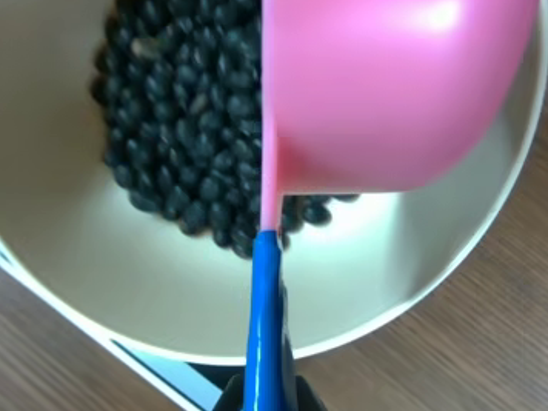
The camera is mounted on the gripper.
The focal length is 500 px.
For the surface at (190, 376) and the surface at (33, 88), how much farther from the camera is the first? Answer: about 6.1 centimetres
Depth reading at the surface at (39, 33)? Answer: about 17.3 centimetres
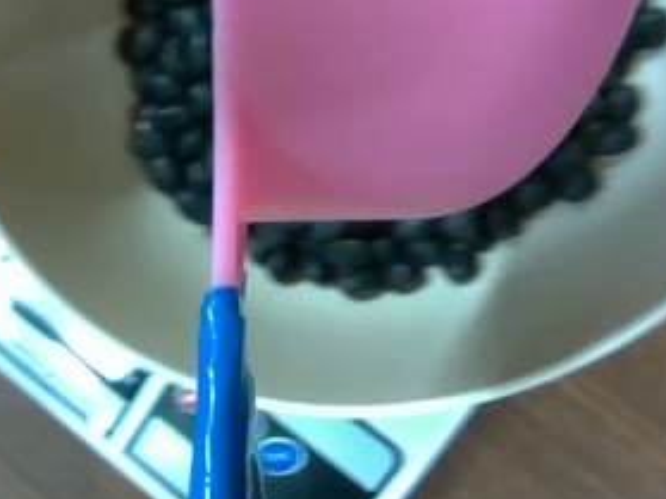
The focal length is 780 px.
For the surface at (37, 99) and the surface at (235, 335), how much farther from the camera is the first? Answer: about 9.9 centimetres
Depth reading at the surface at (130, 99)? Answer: about 19.8 centimetres
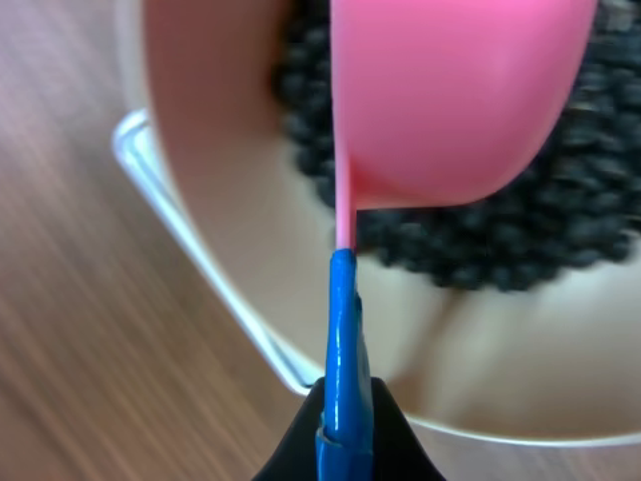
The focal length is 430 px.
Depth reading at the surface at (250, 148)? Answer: about 13.1 centimetres
